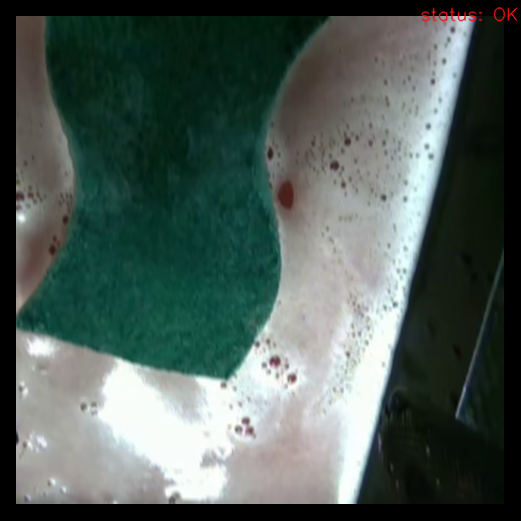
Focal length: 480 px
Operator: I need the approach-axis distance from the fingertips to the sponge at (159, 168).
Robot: 0.047 meters or so.
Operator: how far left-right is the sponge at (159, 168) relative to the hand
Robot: My estimate is 0.010 meters to the left.
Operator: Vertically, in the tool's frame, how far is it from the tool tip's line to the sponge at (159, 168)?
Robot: Estimate: 0.036 meters up.
